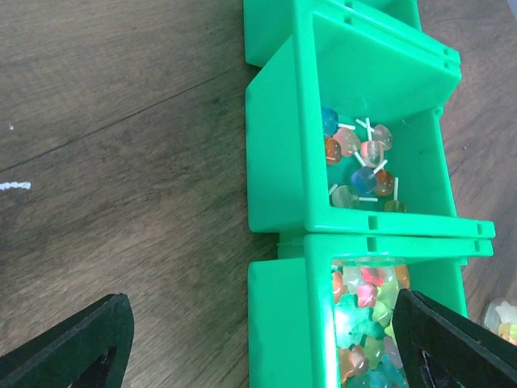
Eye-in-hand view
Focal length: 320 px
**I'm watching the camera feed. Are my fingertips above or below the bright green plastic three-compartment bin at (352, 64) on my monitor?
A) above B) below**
B) below

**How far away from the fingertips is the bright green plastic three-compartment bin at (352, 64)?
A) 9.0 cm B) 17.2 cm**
B) 17.2 cm

